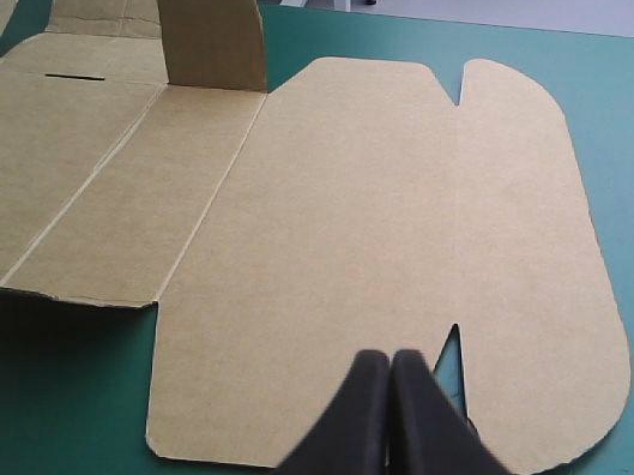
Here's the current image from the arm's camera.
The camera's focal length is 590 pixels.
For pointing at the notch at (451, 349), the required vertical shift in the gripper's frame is down.
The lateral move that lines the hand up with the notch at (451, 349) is 3.7 cm to the right.
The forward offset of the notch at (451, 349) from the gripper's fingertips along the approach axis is 18.8 cm.
